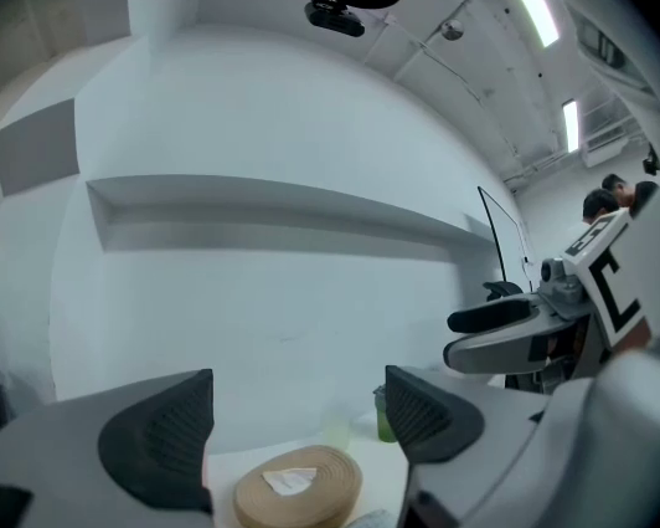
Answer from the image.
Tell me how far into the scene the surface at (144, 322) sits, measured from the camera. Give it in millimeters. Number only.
363
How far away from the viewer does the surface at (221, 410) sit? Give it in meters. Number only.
0.391
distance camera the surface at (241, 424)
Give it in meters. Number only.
0.402
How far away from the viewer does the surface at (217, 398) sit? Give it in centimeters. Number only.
39.9
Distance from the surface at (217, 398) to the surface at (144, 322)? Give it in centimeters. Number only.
31.0
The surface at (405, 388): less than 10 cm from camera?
yes
